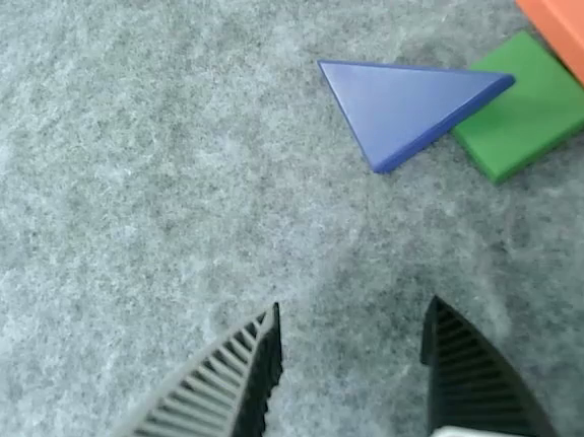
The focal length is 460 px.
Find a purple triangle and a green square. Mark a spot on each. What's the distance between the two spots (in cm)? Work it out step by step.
Purple triangle: at (406, 106), depth ≈ 14.3 cm
Green square: at (528, 112), depth ≈ 13.8 cm
Offset across the image ≈ 3.6 cm
Depth offset = 14.3 − 13.8 = 0.5 cm
Total distance = √(offset across the image² + depth offset²) = √(3.6² + 0.5²) = 3.6 cm
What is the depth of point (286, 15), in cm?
18.1
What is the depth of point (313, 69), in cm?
17.3
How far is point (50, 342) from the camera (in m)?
0.179
